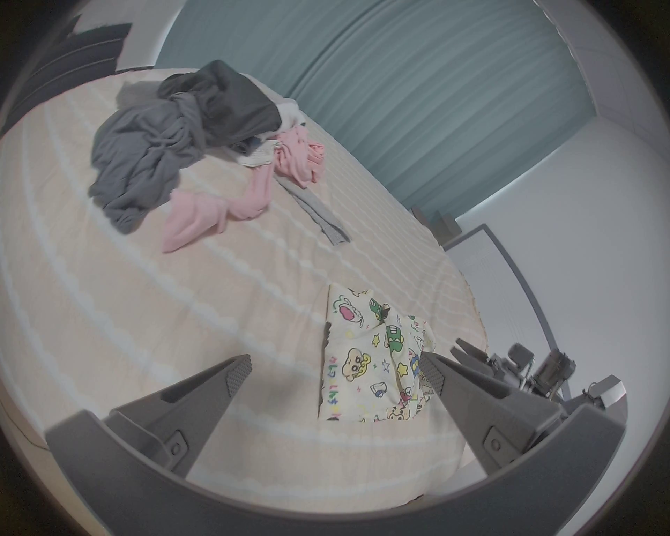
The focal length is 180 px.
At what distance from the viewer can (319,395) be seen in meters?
0.207

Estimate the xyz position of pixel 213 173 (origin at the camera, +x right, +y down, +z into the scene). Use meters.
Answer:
(-0.211, -0.164, 0.259)

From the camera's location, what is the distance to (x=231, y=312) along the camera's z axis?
190 mm

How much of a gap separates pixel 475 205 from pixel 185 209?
199.6 centimetres

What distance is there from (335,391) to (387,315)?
16.7 cm

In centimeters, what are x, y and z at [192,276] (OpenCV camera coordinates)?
(-16.3, 1.0, 17.7)

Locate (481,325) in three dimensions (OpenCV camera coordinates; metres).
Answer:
(0.756, 0.296, 0.745)

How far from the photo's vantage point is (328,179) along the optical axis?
567 millimetres

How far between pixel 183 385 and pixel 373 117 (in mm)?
1545

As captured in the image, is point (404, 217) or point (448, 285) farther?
point (404, 217)

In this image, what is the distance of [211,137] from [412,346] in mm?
538

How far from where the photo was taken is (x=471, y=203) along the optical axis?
4.514 feet

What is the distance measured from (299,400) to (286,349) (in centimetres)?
6.6

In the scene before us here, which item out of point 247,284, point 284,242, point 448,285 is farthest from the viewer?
point 448,285

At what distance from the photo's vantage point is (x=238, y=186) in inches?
11.19

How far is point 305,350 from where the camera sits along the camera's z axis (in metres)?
0.229

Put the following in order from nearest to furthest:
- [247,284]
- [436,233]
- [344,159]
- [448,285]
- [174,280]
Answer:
[174,280] < [247,284] < [448,285] < [344,159] < [436,233]

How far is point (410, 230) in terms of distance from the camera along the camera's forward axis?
0.972 metres

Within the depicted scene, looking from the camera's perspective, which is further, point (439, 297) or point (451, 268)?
point (451, 268)

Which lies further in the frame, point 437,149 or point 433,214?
point 433,214

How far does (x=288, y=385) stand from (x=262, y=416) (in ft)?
0.158

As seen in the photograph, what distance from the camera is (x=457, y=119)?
0.923 meters

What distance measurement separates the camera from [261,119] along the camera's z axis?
0.915 feet
